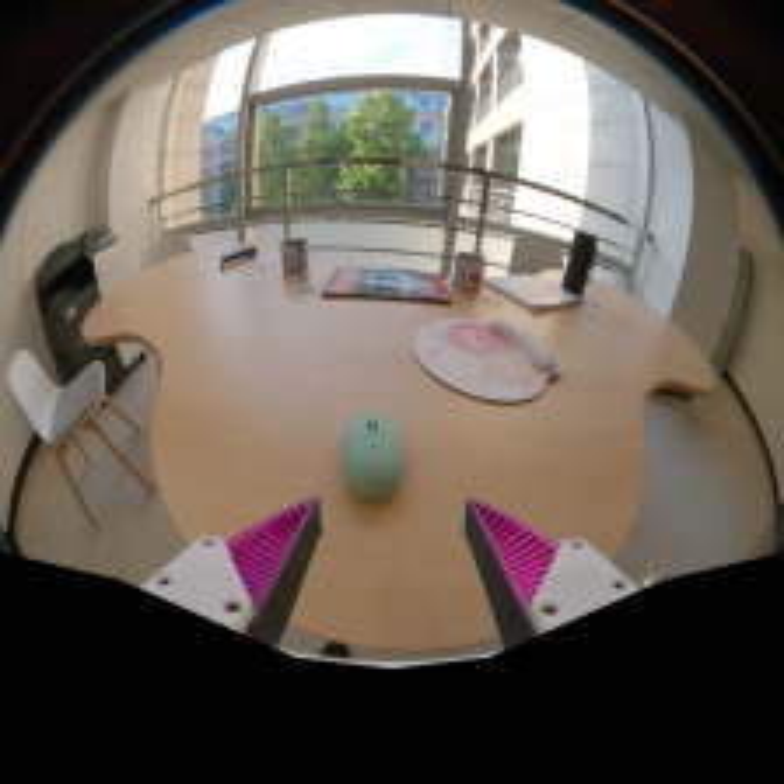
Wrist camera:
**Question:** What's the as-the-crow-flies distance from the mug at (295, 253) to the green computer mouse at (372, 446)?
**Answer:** The mug at (295, 253) and the green computer mouse at (372, 446) are 617 mm apart.

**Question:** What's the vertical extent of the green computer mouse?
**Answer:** In this pose, the height of the green computer mouse is 30 mm.

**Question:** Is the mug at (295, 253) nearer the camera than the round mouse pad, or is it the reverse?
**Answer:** Between the mug at (295, 253) and the round mouse pad, the one closer to the camera is the round mouse pad.

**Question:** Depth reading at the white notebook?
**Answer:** From the lens, the white notebook is about 733 mm away.

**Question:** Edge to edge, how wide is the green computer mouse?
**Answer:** Side to side, the width of the green computer mouse is about 51 mm.

